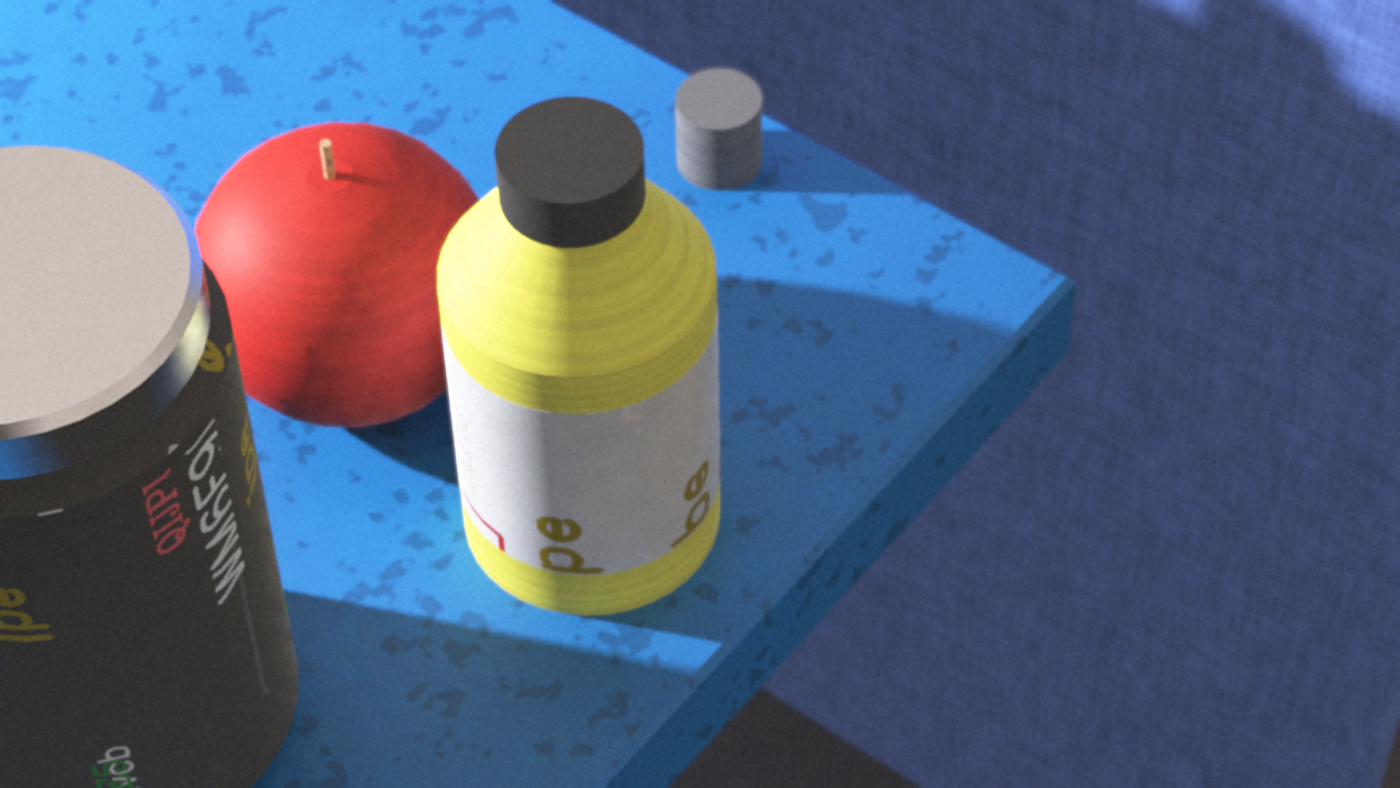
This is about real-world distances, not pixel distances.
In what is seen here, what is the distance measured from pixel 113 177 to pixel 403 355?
0.384 feet

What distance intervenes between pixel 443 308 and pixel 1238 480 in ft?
2.20

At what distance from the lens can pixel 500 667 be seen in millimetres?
692

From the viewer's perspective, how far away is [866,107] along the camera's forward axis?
49.72 inches

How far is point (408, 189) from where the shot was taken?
0.70 meters

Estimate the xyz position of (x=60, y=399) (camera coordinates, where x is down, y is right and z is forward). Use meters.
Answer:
(0.001, -0.114, 0.560)

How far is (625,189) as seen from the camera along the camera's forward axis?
62.4cm

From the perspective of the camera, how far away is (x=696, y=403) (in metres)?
0.67

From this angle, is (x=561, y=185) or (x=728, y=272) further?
(x=728, y=272)

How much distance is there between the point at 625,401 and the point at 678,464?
31 millimetres

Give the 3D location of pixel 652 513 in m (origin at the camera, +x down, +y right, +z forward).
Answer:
(0.026, -0.010, 0.679)

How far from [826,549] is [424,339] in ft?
0.34

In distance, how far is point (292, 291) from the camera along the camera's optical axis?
2.263ft

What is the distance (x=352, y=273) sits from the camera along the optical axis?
0.69 metres

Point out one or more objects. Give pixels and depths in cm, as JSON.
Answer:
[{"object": "bottle", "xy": [583, 367], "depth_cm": 63.7}]

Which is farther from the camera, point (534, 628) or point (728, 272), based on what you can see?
point (728, 272)

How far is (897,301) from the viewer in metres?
0.76

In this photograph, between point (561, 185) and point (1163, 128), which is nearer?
point (561, 185)
